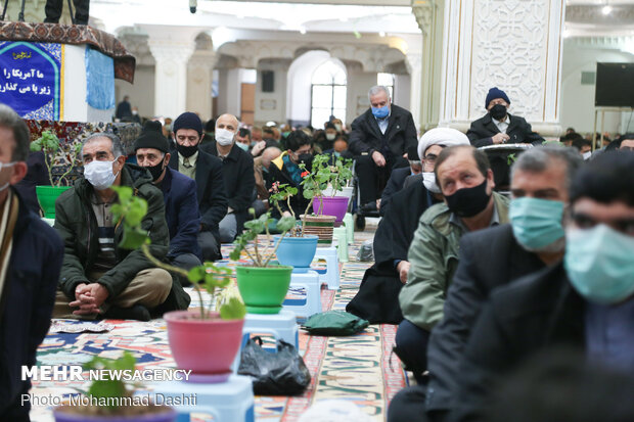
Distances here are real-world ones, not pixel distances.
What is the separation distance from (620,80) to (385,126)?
6280 mm

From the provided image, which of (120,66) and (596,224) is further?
(120,66)

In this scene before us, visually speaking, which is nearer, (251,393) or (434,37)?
(251,393)

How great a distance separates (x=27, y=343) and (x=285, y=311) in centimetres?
141

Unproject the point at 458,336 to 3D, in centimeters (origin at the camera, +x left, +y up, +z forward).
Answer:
(-36, -32, 238)

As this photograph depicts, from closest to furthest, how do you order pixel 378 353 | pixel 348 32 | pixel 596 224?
pixel 596 224, pixel 378 353, pixel 348 32

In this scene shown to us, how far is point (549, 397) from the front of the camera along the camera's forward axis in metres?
1.17

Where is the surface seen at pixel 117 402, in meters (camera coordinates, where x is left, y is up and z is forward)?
(0.43, -0.41, 1.99)

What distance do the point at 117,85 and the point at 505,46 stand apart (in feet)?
64.8

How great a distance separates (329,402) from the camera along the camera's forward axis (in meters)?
2.59

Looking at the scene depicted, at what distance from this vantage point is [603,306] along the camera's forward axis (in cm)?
179

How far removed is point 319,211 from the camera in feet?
24.1

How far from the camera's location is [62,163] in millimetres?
6656

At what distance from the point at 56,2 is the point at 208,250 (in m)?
2.48

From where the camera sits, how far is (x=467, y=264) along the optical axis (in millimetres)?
2400

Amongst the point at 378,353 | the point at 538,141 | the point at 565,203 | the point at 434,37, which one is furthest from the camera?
the point at 434,37

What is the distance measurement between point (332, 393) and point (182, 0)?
18.3 meters

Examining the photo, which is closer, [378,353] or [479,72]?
[378,353]

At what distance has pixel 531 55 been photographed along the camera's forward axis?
8438mm

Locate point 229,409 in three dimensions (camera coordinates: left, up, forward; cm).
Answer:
(24, -55, 259)

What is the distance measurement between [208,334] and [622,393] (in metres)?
1.53

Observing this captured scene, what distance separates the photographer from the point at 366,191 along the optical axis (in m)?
9.50

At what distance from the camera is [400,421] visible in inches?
103
